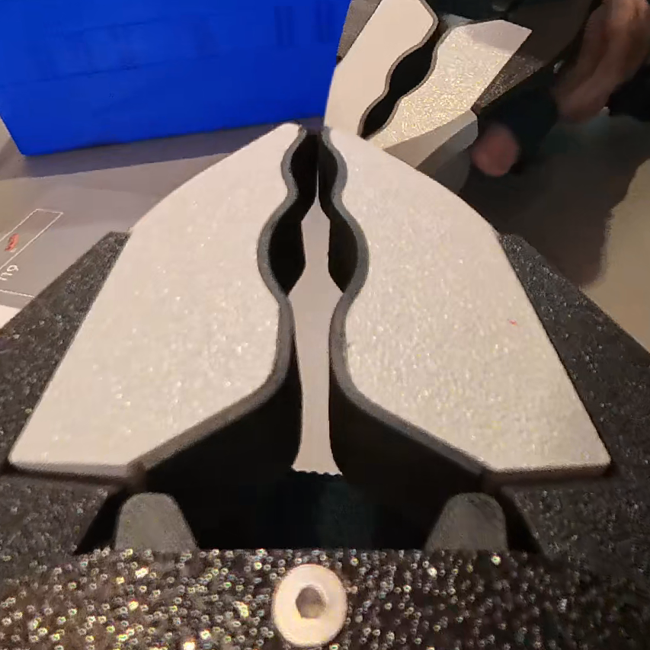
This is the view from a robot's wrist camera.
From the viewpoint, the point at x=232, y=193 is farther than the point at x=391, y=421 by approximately 29 mm.
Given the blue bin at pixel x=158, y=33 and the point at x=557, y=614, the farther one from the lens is the blue bin at pixel x=158, y=33.
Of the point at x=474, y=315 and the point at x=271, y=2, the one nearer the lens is the point at x=474, y=315.
